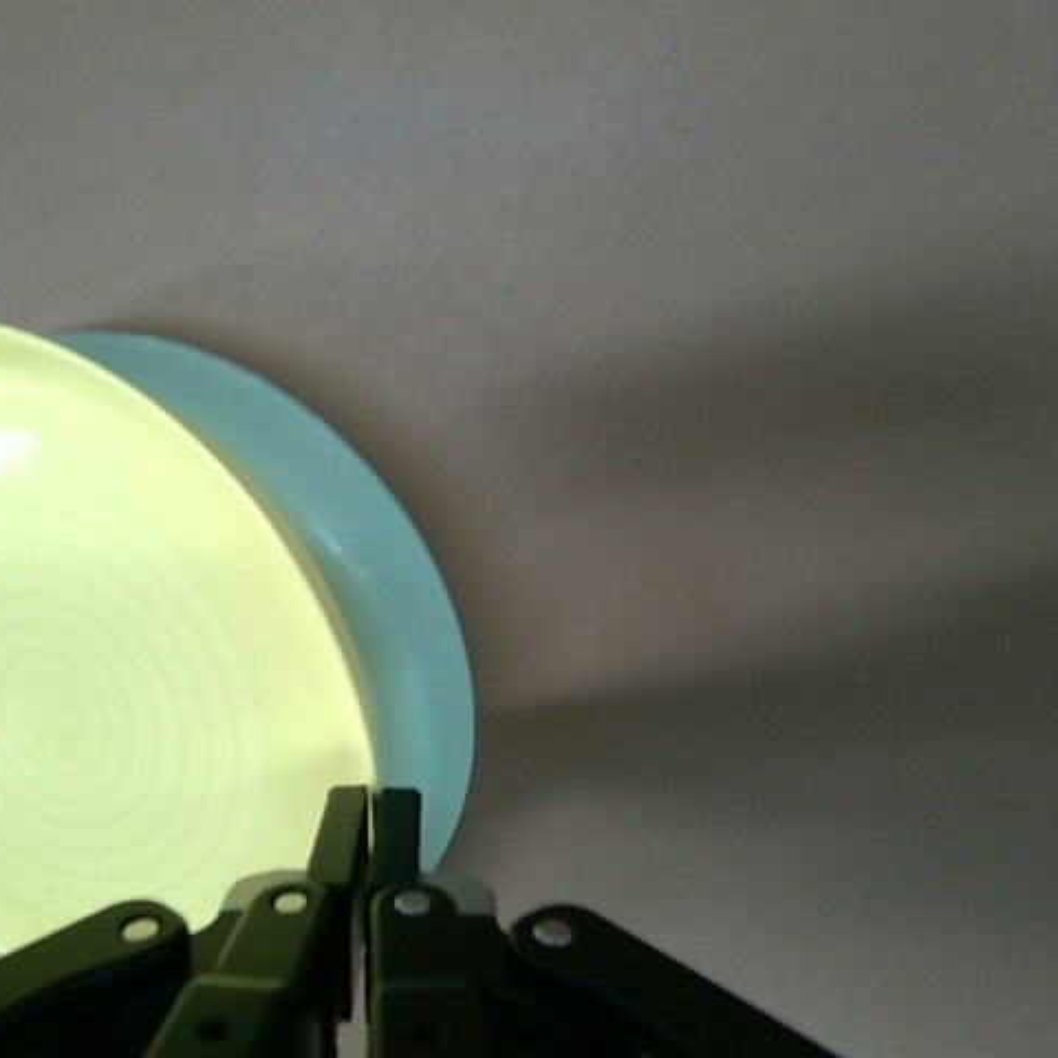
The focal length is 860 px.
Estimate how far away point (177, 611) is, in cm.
16.4
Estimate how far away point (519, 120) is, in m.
0.165
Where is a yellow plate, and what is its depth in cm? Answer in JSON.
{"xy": [36, 664], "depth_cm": 17.7}
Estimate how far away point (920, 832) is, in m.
0.179
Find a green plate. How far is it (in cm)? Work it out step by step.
Position in the image: (389, 598)
Edges: (170, 340), (470, 768)
Apparent size = √((470 - 170)² + (768 - 340)²) = 523 px
True size ≈ 11.5 cm
Distance = focal length × true size / apparent size = 860 × 11.5 / 523 = 18.9 cm
